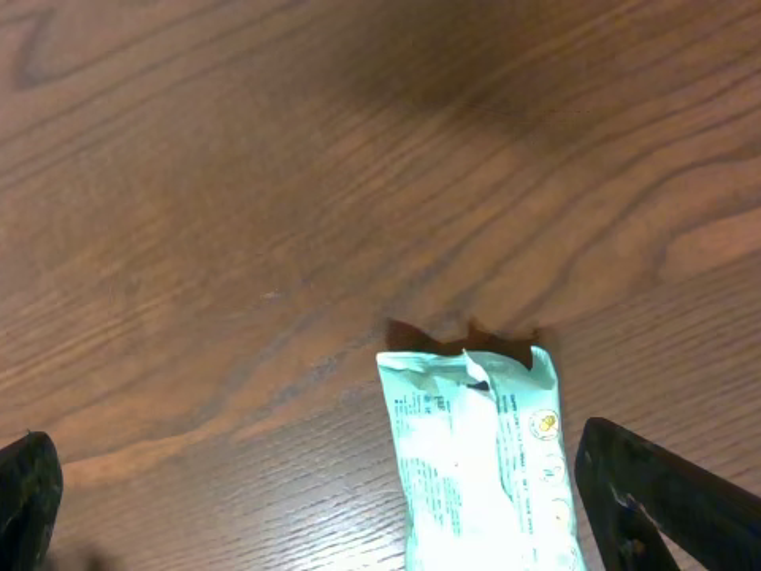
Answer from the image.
Q1. With a tolerance of 40 mm, is the gripper pointed at the green packet seen at (474, 405)?
A1. no

Q2. Going 70 mm along the direction the fingers point: short of the green packet seen at (474, 405) still?
A2. yes

